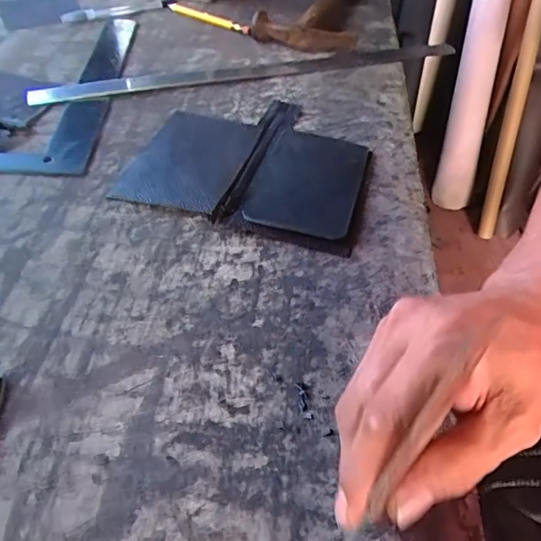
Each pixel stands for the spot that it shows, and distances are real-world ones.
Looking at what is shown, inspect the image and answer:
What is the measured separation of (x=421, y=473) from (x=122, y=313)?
19.9 cm

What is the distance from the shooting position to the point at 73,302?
30.2 cm

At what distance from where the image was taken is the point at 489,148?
1603 millimetres

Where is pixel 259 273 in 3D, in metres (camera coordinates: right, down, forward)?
(-0.008, 0.002, 0.326)

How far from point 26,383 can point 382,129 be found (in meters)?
0.370

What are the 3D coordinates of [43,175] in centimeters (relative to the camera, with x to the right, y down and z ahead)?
(-18.4, -7.7, 38.2)

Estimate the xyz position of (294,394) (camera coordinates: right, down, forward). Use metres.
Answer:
(0.014, 0.070, 0.266)

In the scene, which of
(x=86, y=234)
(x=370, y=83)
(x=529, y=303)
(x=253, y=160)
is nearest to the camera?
(x=529, y=303)

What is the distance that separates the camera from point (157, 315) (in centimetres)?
29.8

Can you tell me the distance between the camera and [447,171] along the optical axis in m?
1.638

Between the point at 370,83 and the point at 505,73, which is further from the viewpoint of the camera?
the point at 505,73

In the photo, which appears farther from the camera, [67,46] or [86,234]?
[67,46]

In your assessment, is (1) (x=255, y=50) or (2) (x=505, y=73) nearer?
(1) (x=255, y=50)

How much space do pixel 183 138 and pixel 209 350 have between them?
0.224 metres

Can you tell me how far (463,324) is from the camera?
18.1cm

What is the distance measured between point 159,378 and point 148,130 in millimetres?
258

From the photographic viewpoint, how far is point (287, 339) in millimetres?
289

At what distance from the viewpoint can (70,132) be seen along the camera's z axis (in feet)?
1.384

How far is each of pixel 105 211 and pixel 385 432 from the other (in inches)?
10.76

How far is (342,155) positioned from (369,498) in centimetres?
30.2

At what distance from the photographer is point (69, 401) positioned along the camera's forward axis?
256 mm

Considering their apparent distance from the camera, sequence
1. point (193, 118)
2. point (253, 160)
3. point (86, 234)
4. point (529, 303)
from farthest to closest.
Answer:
1. point (193, 118)
2. point (253, 160)
3. point (86, 234)
4. point (529, 303)

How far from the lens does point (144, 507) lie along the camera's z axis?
22.2cm
